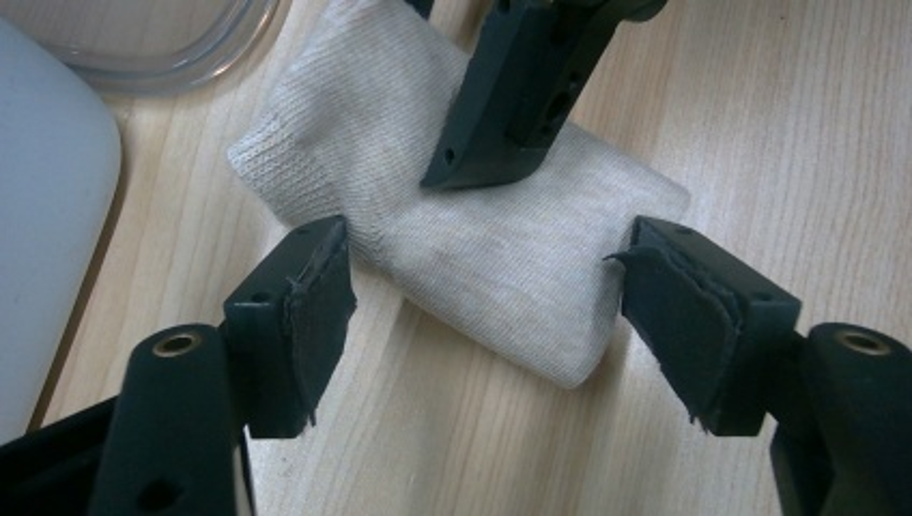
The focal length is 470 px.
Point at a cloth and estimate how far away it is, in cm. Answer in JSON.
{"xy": [491, 252], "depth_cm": 8.9}
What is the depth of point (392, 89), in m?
0.09
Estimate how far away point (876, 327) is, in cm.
11.0
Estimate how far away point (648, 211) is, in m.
0.09
